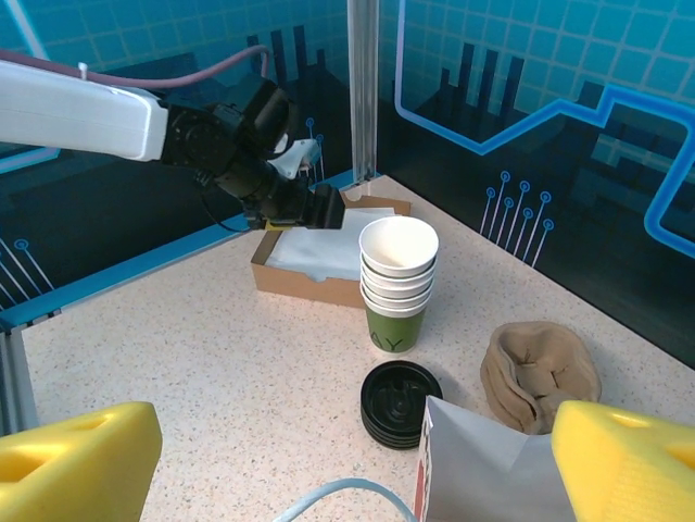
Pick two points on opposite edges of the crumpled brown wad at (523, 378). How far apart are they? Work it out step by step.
Physical size ≈ 11.7 cm
Endpoints: (485, 394), (588, 353)
Apparent size = sqrt((588 - 485)^2 + (394 - 353)^2) = 111 px
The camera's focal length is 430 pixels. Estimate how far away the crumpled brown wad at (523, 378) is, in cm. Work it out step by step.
Distance = focal length * physical size / apparent size = 430 * 11.7 / 111 = 45.3 cm
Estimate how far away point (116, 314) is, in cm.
64.1
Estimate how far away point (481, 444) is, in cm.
24.1
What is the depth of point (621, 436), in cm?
7.2
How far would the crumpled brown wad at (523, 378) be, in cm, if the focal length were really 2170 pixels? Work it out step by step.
Distance = focal length * physical size / apparent size = 2170 * 11.7 / 111 = 228.7 cm
